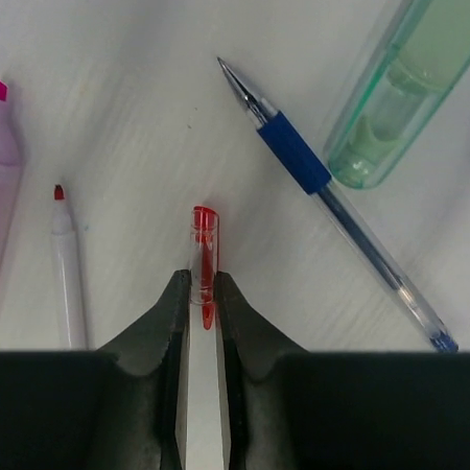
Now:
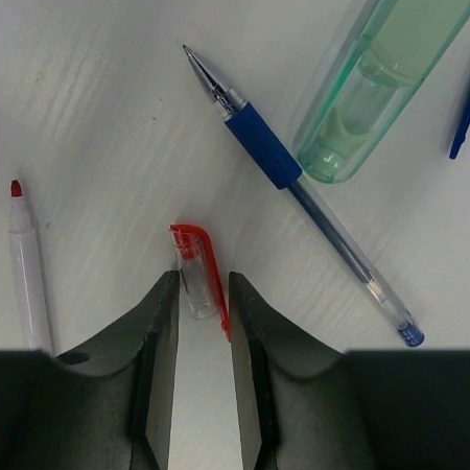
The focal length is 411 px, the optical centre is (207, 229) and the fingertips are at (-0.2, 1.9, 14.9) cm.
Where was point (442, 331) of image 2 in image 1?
out of view
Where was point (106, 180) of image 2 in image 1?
[142, 185]
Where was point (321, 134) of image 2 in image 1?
[350, 141]
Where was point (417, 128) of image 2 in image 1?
[447, 136]
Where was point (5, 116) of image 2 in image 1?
[52, 125]
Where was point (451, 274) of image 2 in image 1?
out of view
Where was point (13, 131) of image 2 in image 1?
[58, 138]
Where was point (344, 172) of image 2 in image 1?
[373, 178]
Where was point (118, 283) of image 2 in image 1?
[152, 284]
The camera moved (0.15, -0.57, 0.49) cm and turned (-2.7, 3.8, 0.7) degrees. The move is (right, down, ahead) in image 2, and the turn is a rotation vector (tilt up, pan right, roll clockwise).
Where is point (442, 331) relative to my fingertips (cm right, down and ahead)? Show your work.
Same point in image 1: out of view, so can't triangulate
Depth ≈ 16.3 cm
Right of the camera = (x − centre x) × depth / focal length = (442 − 207) × 16.3 / 411 = 9.3 cm
Down from the camera = (y − centre y) × depth / focal length = (331 − 229) × 16.3 / 411 = 4.0 cm
Offset = (right, down, depth) − fingertips = (9.3, 4.0, 16.3) − (-0.2, 1.9, 14.9) = (9.5, 2.1, 1.4) cm
Would closing now pinch that exact spot? no
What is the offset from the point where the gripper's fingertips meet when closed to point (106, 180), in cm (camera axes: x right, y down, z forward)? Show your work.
Same point in image 1: (142, 185)
Lens distortion: small
Corrected for the turn = (142, 185) rotated by (2.7, -3.8, -0.7) degrees = (113, 166)
Parallax in y = 166 − 180 = -14 px
Pixels from centre = 166 − 229 = -63 px
Depth = (focal length × move down − pixels from centre × move ahead) / parallax = (411 × (-0.57) − (-63) × 0.49) / (-14) = (-234.27 − (-30.87)) / (-14) = -203.4 / (-14) = 14.5 cm
Right of the camera = (x − centre x) × depth / focal length = (106 − 207) × 14.5 / 411 = -3.6 cm
Down from the camera = (y − centre y) × depth / focal length = (180 − 229) × 14.5 / 411 = -1.7 cm
Offset = (right, down, depth) − fingertips = (-3.6, -1.7, 14.5) − (-0.2, 1.9, 14.9) = (-3.4, -3.6, -0.4) cm
Would closing now pinch that exact spot? no
